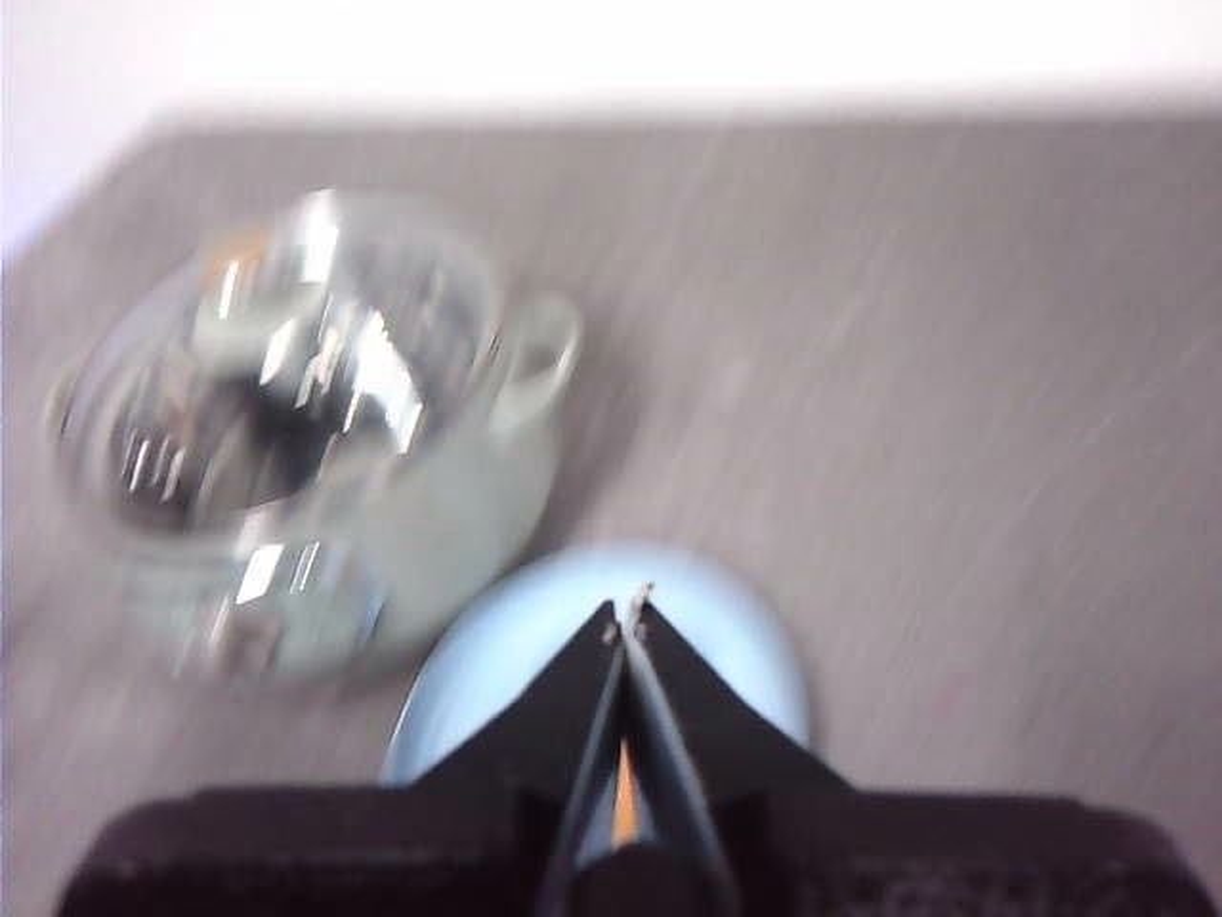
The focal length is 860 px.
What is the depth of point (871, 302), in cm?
60.1
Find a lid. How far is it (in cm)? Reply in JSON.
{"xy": [316, 348], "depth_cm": 54.9}
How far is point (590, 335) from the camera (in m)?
0.635
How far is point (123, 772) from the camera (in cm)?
46.7
